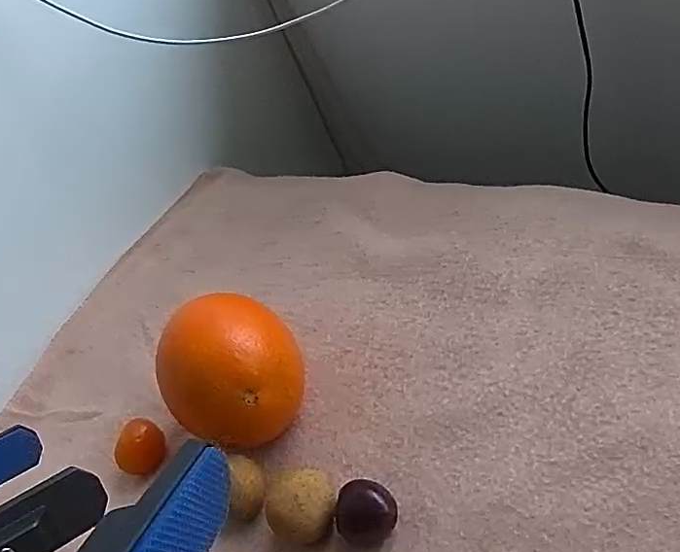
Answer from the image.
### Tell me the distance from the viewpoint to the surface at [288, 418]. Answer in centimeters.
24.1 cm

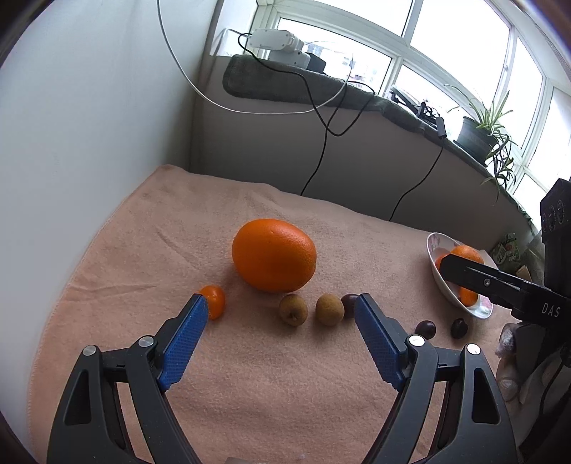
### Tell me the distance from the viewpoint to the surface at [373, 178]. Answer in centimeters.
45.0 cm

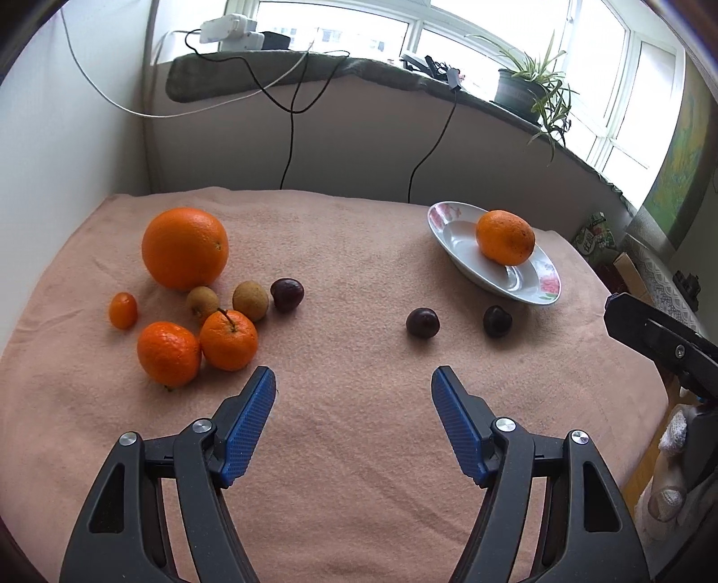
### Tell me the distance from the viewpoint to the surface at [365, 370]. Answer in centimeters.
17.6 cm

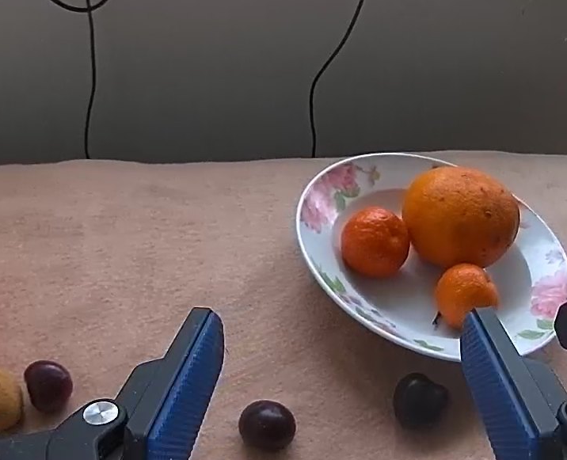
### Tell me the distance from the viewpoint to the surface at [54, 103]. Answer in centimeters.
43.2 cm

